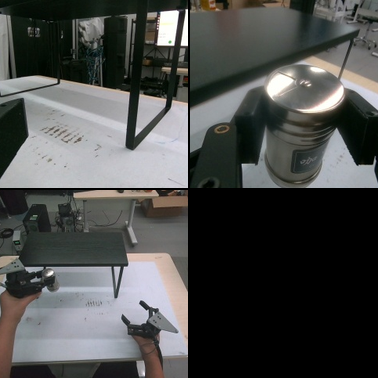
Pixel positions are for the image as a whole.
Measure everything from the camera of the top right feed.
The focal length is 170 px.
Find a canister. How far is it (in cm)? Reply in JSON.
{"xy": [302, 125], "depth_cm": 6.7}
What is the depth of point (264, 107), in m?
0.082
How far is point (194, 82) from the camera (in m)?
0.119
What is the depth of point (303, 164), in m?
0.084
